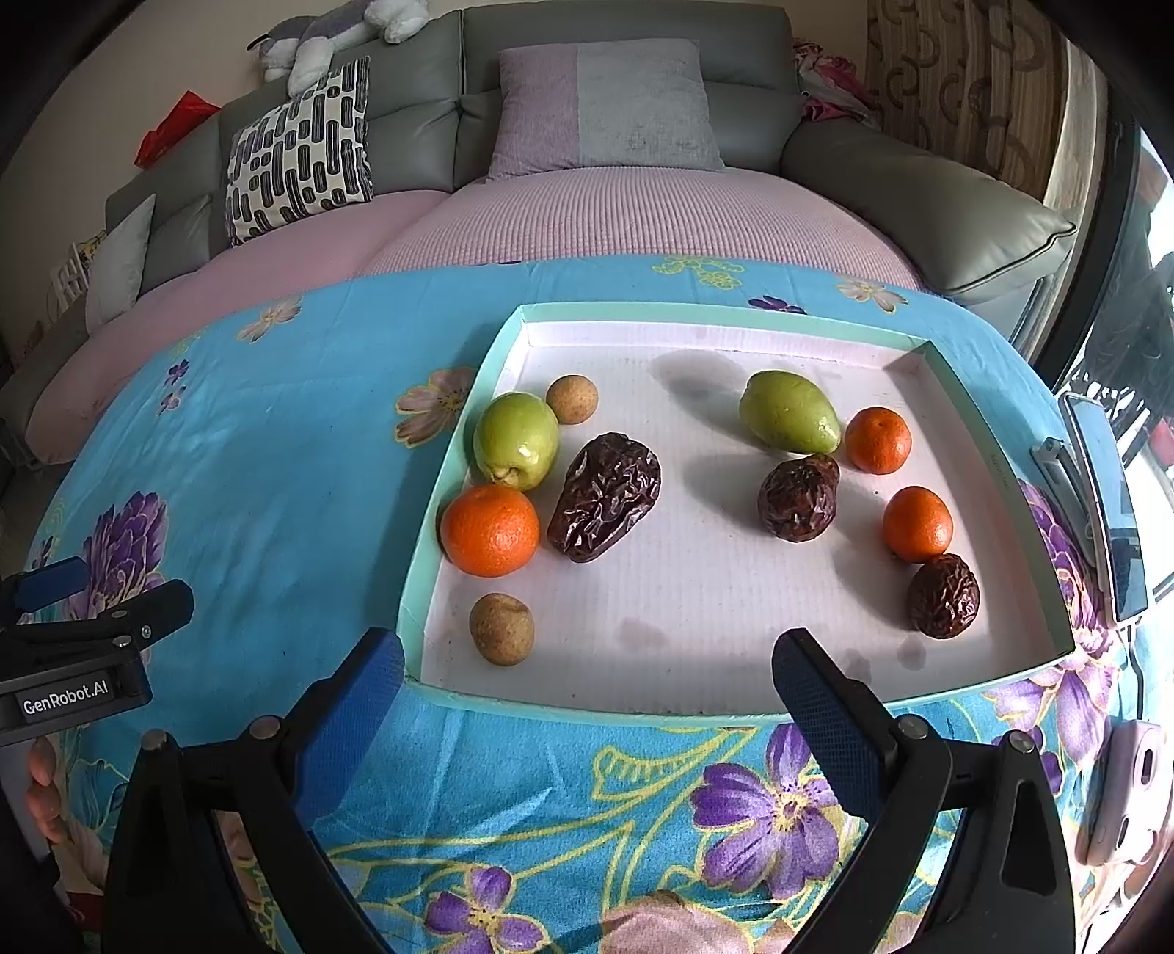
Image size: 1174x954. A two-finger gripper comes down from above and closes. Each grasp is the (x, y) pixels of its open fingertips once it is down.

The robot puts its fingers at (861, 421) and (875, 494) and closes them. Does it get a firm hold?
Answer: Yes

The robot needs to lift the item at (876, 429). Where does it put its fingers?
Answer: [[825, 426], [914, 487]]

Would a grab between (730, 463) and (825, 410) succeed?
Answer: Yes

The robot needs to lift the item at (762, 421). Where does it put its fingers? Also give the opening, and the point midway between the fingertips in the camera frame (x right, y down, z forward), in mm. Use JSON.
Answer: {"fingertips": [[767, 467], [842, 500]], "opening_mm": 40, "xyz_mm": [104, -10, 194]}

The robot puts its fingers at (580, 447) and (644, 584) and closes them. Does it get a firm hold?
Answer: Yes

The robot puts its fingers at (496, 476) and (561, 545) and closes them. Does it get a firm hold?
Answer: No

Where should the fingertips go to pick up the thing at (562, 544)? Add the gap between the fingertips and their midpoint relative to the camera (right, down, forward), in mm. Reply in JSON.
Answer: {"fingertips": [[561, 474], [649, 551]], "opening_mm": 56, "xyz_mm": [7, 2, 192]}

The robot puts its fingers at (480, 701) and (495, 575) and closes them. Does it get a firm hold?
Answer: No

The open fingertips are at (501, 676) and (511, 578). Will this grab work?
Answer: No

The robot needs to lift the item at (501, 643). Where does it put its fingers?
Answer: [[460, 644], [554, 627]]

